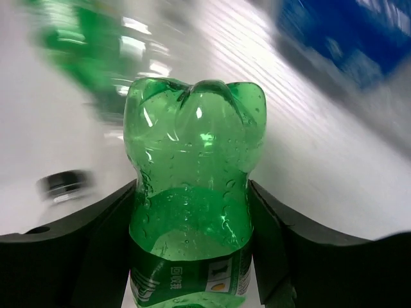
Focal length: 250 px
Distance from the fingertips to the green bottle near (x=193, y=193): 5.0 cm.
